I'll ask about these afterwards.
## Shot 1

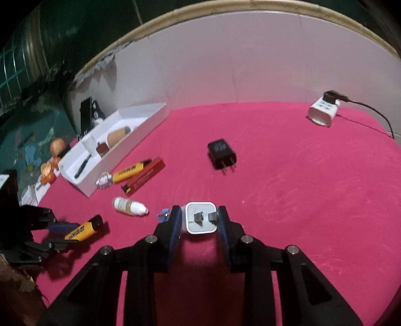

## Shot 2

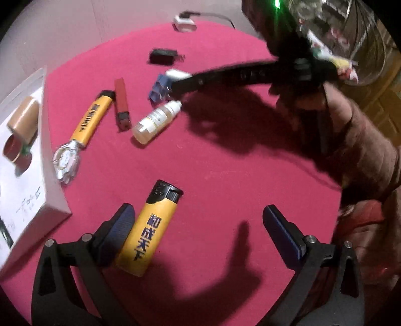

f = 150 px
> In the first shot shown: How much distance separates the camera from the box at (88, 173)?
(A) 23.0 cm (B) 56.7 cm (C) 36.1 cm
A
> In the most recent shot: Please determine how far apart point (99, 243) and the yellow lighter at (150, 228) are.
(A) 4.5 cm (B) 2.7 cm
A
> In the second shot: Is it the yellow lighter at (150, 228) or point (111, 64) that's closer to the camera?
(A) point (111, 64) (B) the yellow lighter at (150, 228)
B
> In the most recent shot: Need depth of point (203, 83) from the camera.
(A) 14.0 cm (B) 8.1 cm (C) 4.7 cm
A
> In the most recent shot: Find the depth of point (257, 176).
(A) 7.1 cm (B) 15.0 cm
B
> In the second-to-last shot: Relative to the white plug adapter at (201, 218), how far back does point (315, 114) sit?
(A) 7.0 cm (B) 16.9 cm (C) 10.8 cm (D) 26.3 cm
C
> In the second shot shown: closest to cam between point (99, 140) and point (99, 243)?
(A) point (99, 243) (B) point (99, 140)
A
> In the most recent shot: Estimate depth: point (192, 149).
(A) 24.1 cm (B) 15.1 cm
B
